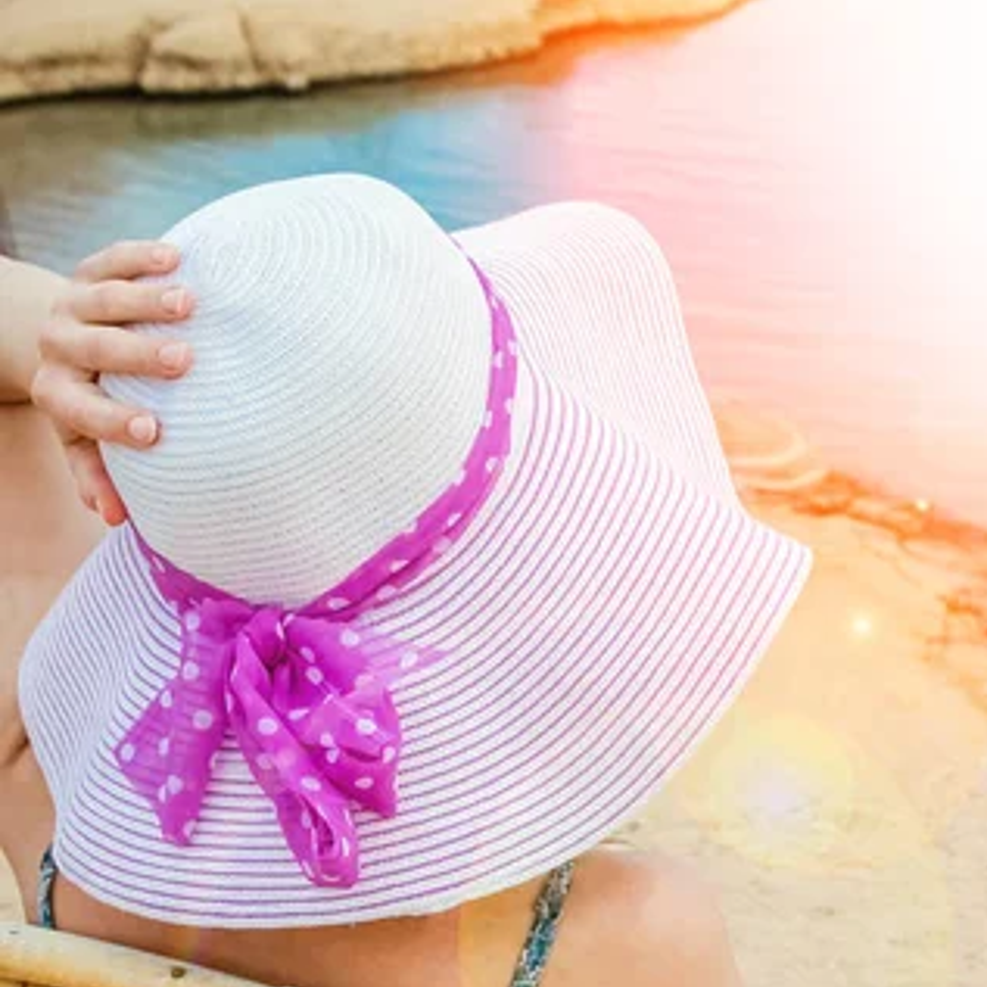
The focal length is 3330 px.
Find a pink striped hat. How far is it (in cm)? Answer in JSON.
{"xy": [396, 571], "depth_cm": 154.1}
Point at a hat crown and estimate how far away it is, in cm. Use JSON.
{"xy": [309, 387], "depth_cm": 150.3}
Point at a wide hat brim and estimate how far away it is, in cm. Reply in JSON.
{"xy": [502, 624], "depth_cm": 155.2}
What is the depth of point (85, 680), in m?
1.67
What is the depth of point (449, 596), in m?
1.55
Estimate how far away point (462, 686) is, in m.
1.54
